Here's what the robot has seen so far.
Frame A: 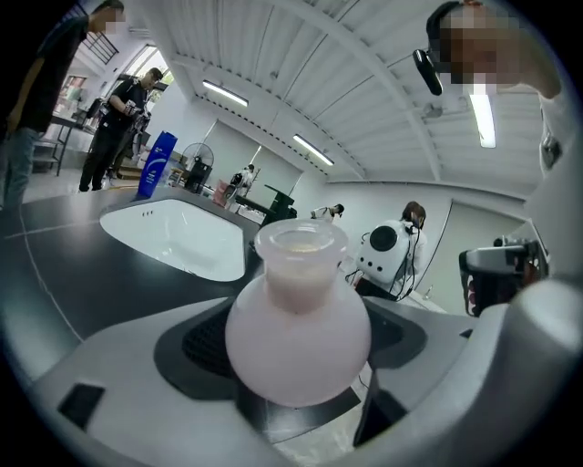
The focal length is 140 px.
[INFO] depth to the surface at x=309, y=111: 2.2 m
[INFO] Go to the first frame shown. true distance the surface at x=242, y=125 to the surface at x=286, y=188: 2.6 m
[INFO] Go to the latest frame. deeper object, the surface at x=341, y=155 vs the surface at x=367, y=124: The surface at x=341, y=155
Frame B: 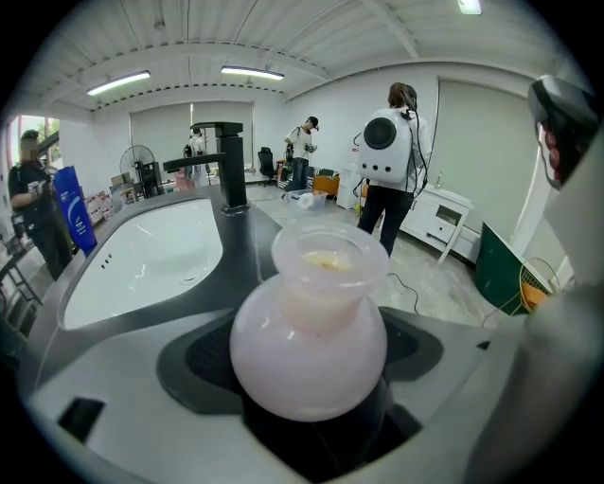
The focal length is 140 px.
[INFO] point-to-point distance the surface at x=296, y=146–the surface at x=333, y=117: 1.5 m
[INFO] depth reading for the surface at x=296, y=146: 2.2 m
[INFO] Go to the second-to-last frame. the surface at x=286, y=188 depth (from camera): 4.8 m
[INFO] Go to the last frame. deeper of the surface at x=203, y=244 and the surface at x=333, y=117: The surface at x=333, y=117
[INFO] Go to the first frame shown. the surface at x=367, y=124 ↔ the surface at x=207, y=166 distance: 3.9 m
